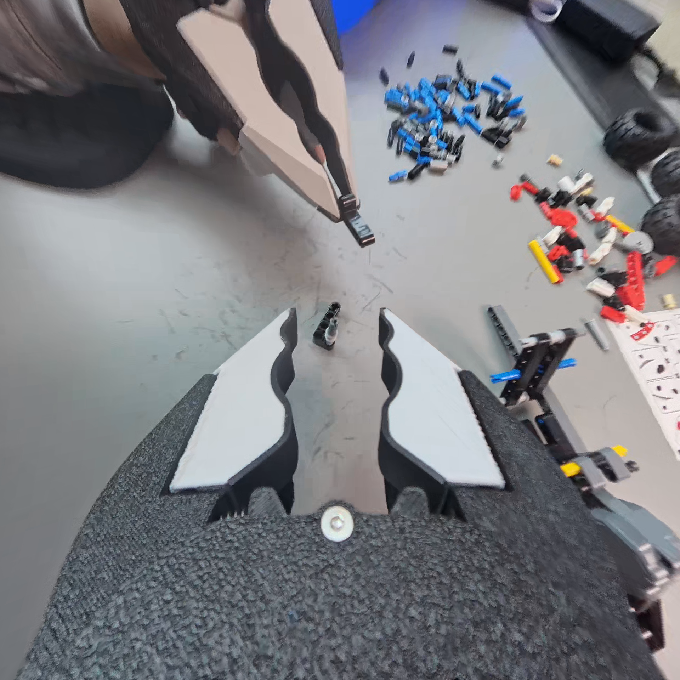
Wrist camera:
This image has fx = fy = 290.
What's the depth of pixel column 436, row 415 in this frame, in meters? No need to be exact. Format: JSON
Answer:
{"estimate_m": 0.08}
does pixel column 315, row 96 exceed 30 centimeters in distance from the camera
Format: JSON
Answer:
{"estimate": false}
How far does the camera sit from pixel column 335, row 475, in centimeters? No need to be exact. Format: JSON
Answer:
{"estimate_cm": 17}
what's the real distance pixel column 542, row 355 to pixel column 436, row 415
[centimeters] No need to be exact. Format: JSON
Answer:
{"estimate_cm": 11}
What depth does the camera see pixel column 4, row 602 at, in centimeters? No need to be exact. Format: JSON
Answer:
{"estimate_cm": 13}
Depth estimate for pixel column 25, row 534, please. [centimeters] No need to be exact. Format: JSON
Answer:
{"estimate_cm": 14}
